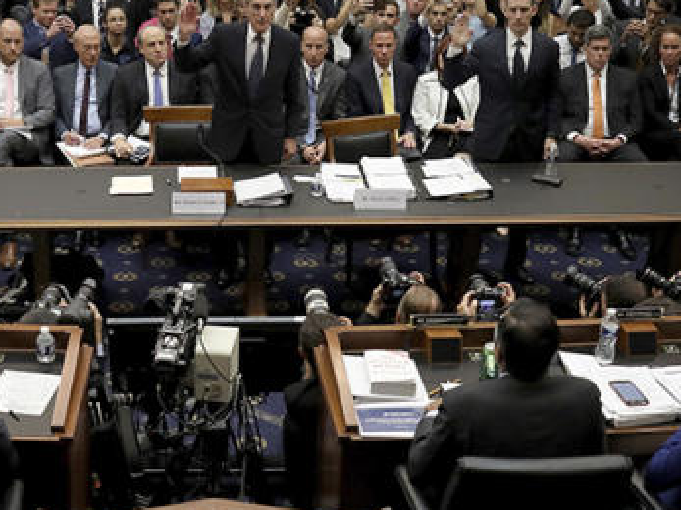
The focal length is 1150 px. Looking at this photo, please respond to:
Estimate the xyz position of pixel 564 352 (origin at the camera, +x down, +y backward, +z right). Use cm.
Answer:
(38, -451, 84)

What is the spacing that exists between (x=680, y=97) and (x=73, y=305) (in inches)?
193

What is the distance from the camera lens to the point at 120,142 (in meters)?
6.78

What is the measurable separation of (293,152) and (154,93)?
3.30 feet

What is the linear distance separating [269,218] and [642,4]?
483cm

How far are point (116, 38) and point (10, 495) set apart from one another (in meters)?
4.98

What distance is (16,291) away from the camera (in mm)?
5110

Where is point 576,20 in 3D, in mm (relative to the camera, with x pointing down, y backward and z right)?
(-1502, -7796, 1495)

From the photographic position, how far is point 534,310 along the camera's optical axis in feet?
11.2

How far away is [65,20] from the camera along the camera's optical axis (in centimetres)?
850

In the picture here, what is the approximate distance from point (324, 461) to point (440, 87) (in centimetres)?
369

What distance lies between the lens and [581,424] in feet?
11.5

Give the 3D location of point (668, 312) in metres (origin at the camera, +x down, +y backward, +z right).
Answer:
(0.23, -4.66, 1.26)

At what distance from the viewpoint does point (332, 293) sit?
6.71 metres

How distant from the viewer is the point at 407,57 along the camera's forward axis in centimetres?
872

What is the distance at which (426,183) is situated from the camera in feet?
20.6

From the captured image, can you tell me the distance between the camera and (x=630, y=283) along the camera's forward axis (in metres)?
4.83
